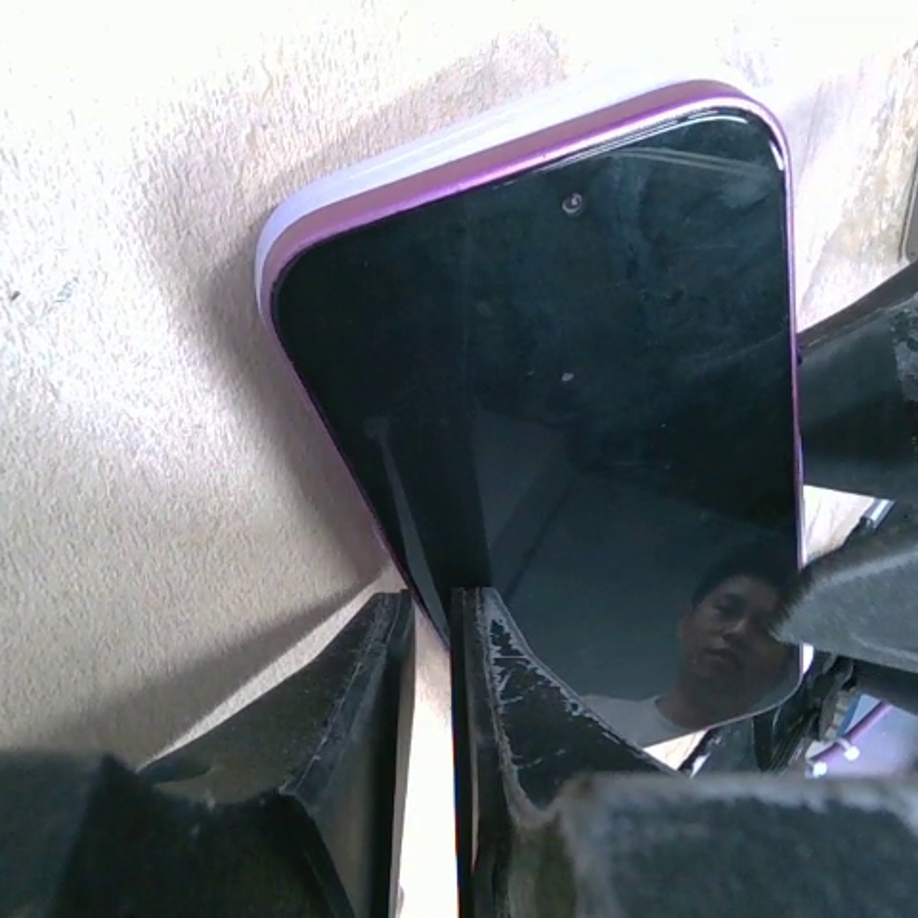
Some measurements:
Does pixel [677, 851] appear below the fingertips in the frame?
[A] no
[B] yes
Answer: B
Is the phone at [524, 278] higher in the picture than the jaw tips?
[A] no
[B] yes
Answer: B
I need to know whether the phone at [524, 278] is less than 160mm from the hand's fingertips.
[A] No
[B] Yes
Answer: B
